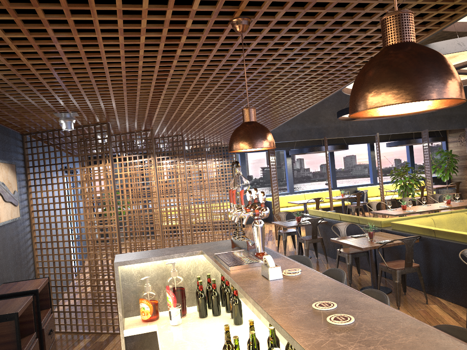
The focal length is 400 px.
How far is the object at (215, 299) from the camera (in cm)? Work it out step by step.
Edge pixels: (214, 278), (216, 316)
Real size ≈ 26.1 cm
Size in the image = √((216 - 214)² + (316 - 278)²) = 38 px
Distance from the camera = focal length × real size / size in the image = 400 × 26.1 / 38 = 274.7 cm
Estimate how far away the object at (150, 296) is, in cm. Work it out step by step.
Edge pixels: (146, 276), (150, 321)
Real size ≈ 32.1 cm
Size in the image = √((150 - 146)² + (321 - 276)²) = 45 px
Distance from the camera = focal length × real size / size in the image = 400 × 32.1 / 45 = 285.3 cm
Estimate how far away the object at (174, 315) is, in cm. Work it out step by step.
Edge pixels: (176, 303), (178, 325)
Real size ≈ 14.3 cm
Size in the image = √((178 - 176)² + (325 - 303)²) = 22 px
Distance from the camera = focal length × real size / size in the image = 400 × 14.3 / 22 = 260.0 cm
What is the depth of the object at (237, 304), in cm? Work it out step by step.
Edge pixels: (234, 287), (236, 325)
Real size ≈ 24.5 cm
Size in the image = √((236 - 234)² + (325 - 287)²) = 38 px
Distance from the camera = focal length × real size / size in the image = 400 × 24.5 / 38 = 257.9 cm
